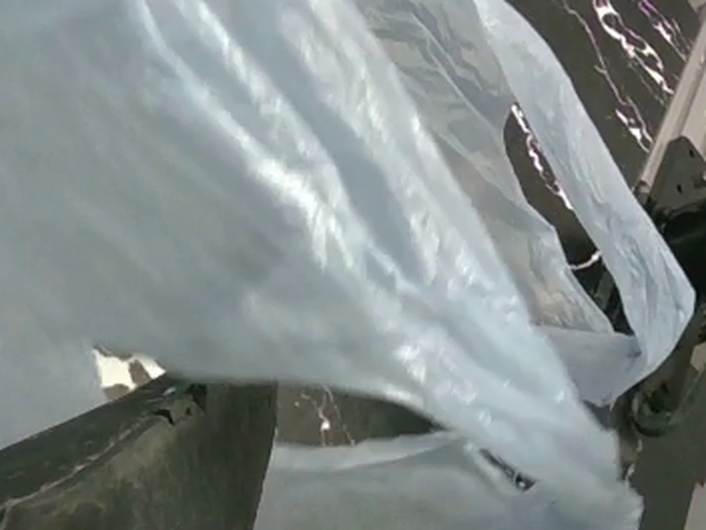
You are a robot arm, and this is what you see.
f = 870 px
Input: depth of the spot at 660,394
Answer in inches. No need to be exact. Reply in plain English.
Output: 19 in.
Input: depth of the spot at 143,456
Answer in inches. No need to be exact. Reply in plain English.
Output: 4 in.
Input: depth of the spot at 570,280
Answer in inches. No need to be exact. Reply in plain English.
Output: 18 in.
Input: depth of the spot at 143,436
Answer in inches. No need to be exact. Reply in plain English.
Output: 4 in.
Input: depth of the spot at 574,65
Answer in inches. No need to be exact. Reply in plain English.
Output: 21 in.
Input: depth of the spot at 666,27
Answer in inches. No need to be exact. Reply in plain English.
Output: 24 in.
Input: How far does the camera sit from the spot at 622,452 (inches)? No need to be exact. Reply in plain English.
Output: Depth: 18 in.
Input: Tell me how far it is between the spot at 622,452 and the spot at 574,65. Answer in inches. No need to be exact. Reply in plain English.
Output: It's about 9 in.
